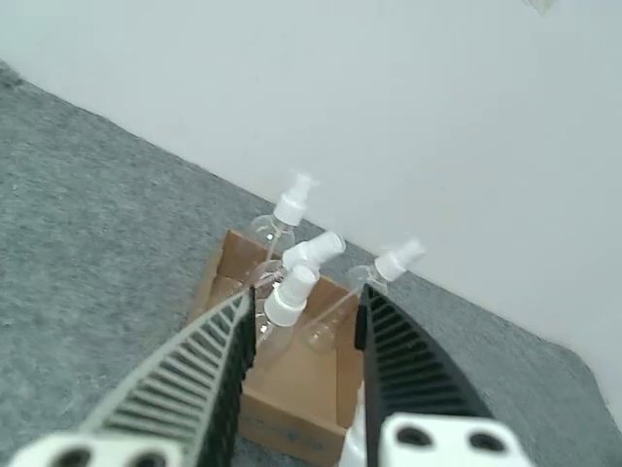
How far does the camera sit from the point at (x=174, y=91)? Depth: 0.51 m.
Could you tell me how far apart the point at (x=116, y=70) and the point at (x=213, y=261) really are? Somewhere around 0.28 m.
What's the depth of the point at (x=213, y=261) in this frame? Around 0.38 m.
